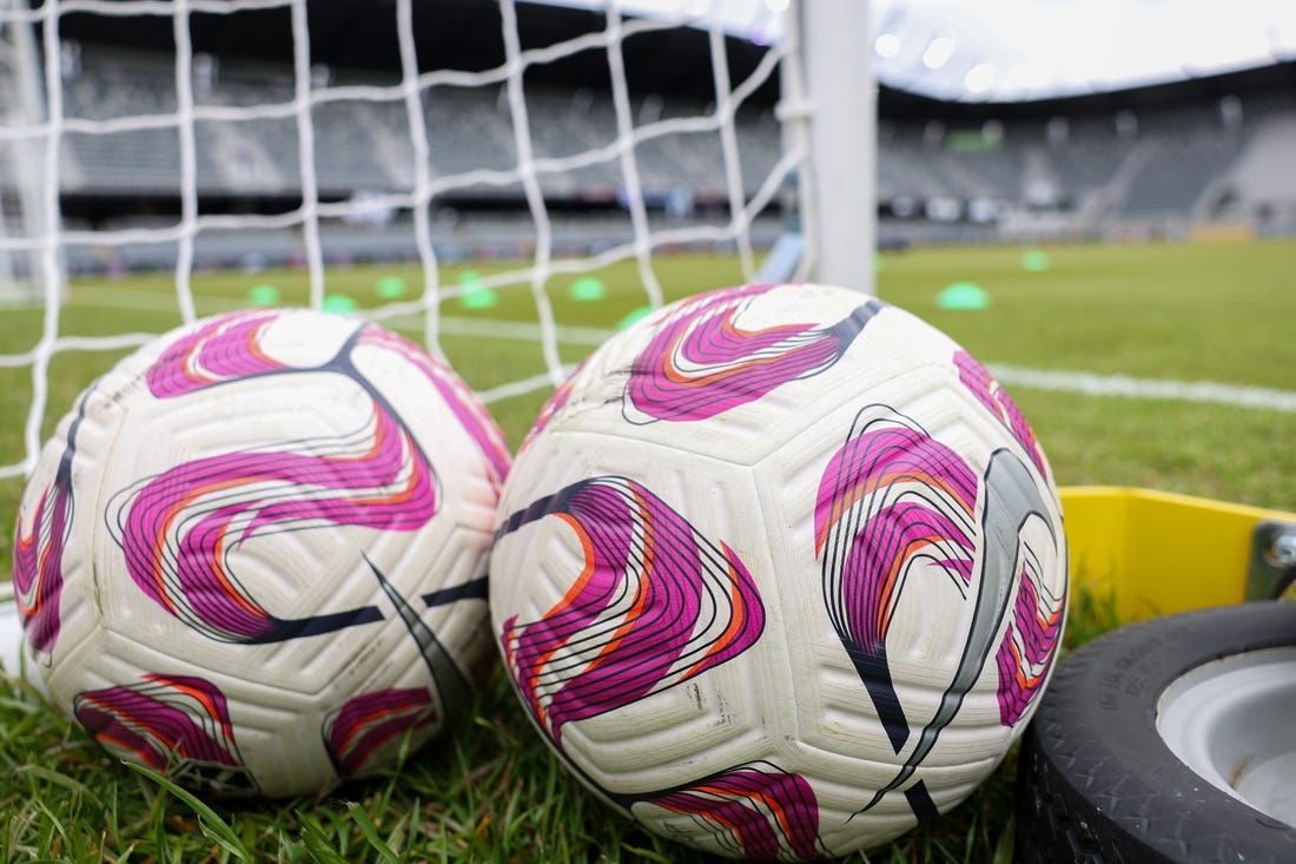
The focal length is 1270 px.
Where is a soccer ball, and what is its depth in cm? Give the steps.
Pixel: (778, 574)
Edges: (572, 769), (987, 375)
Apparent span = √((987 − 572)² + (769 − 375)²) = 572 px
Real span ≈ 21.8 cm
Depth = focal length × real span / apparent span = 1270 × 21.8 / 572 = 48.4 cm
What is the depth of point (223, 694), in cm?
54.2
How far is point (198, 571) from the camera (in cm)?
53.3
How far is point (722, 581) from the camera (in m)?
0.469
